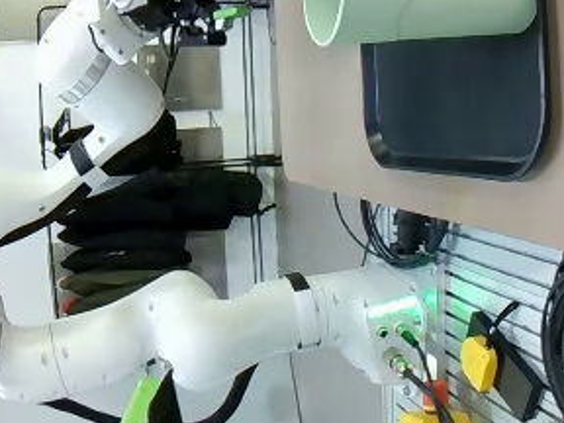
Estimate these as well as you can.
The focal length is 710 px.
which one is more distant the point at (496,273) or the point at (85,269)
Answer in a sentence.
I'd go with the point at (85,269).
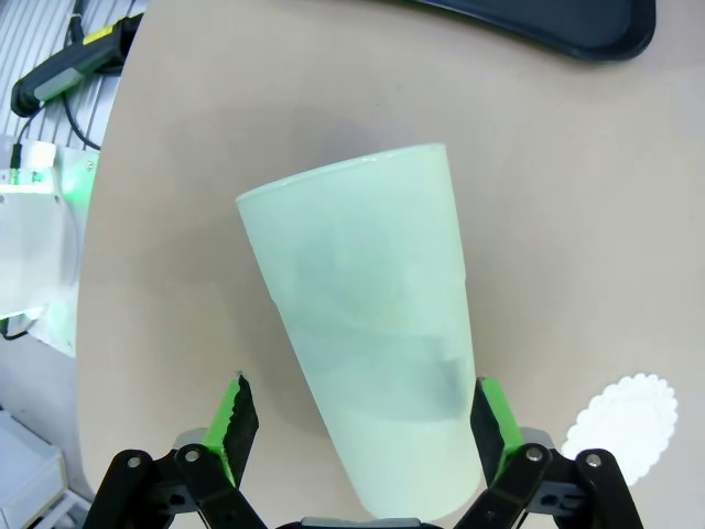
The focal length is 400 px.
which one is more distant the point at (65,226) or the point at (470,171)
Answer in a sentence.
I'd go with the point at (65,226).
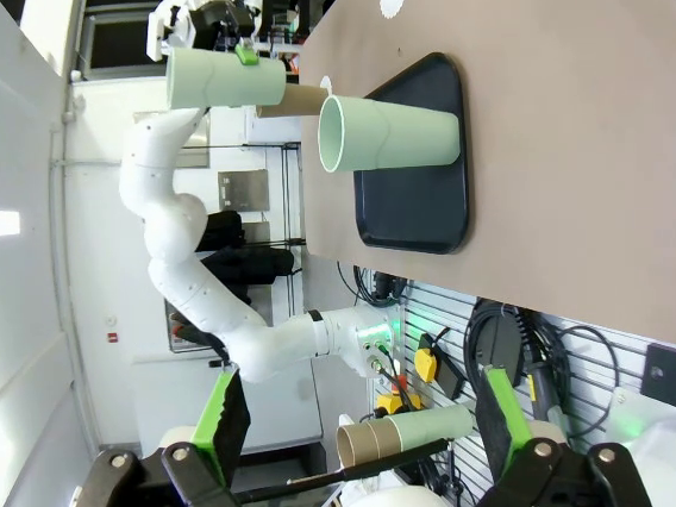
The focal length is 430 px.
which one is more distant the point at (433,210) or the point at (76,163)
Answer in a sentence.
I'd go with the point at (76,163).
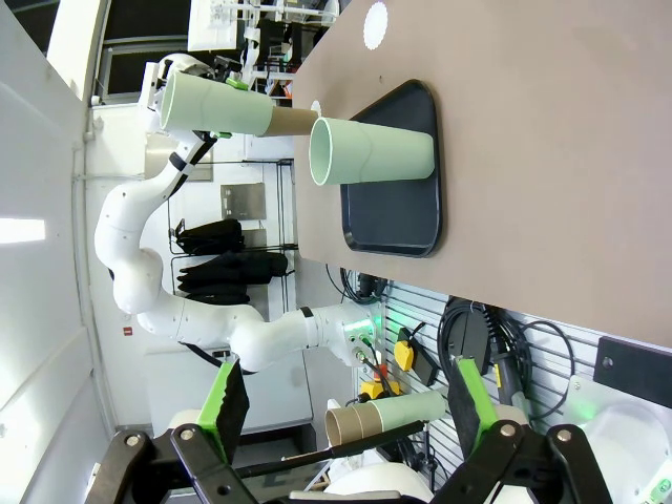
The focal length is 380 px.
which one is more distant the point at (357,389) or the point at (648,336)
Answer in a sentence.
I'd go with the point at (357,389).
